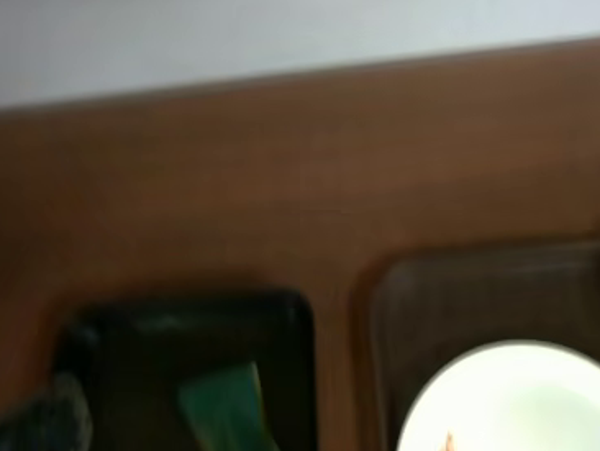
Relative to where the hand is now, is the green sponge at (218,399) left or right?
left
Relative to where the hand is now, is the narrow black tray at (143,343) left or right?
left
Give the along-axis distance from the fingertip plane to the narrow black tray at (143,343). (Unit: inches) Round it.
10 inches
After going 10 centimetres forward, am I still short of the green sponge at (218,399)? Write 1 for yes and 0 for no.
1
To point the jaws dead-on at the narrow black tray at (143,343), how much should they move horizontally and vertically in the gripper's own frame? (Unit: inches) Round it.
7 inches to the left, 8 inches down
